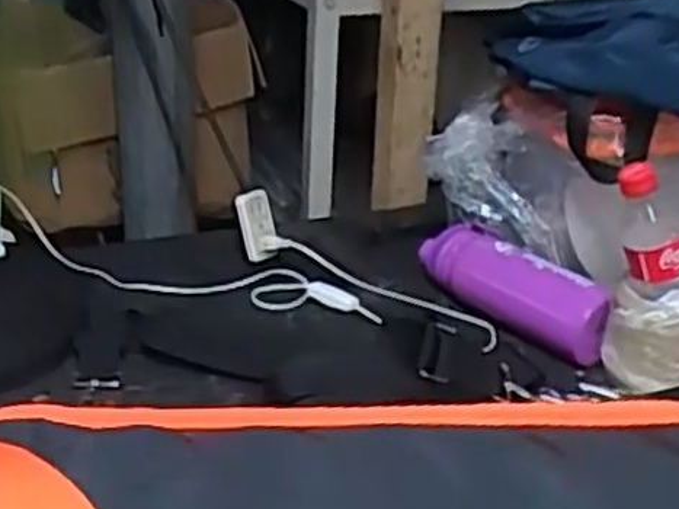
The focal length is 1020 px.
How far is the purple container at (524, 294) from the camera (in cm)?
106.0
